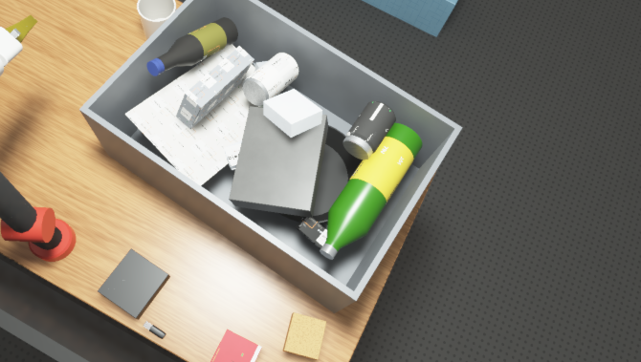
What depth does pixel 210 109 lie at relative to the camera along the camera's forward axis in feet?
3.480

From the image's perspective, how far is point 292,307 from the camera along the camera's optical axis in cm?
106.6

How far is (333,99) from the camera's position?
1.177 m

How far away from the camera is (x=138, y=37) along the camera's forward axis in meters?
1.228

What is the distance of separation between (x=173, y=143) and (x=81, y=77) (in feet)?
1.111

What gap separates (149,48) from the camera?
3.234ft

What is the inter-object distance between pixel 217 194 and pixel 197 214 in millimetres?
74

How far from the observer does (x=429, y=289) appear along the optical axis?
6.759 ft

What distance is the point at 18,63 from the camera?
116.2 cm

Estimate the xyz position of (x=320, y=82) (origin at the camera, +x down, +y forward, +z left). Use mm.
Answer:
(-220, 1147, -1)

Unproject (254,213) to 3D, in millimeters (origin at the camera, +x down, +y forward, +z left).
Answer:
(71, 1118, 145)

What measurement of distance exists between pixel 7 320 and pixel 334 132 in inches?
28.63

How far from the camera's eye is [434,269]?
2091 millimetres

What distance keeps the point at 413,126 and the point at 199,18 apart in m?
0.515

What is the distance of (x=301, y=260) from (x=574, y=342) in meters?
1.648

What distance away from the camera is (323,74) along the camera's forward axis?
3.650 ft

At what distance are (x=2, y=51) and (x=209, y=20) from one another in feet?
1.563

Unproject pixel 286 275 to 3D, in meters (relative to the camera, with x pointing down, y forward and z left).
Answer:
(0.192, 1.043, 0.069)
